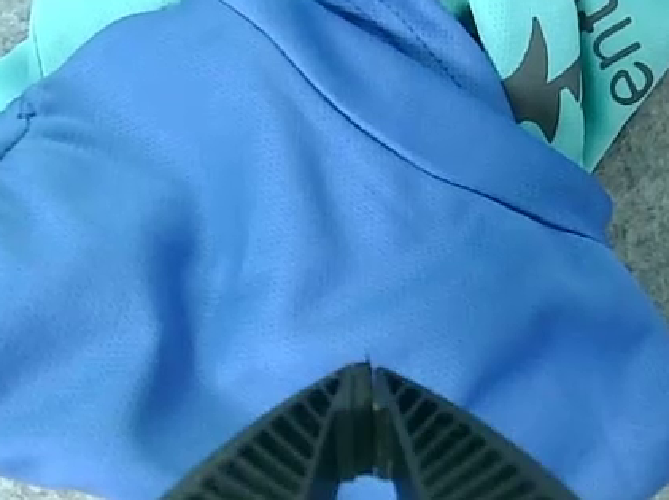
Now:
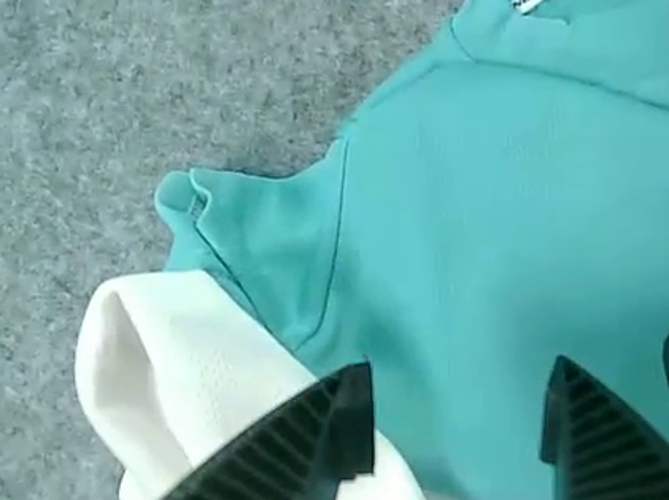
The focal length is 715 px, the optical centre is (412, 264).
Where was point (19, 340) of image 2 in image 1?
out of view
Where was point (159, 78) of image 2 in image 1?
out of view
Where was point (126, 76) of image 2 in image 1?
out of view
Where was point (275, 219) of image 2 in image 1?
out of view
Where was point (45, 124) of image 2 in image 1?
out of view
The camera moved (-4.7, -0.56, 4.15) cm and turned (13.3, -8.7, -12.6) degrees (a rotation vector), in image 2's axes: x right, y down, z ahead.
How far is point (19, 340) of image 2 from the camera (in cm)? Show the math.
Same point in image 1: out of view, so can't triangulate
Depth ≈ 24.8 cm
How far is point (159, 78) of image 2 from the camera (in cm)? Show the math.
Same point in image 1: out of view, so can't triangulate
Depth ≈ 24.6 cm
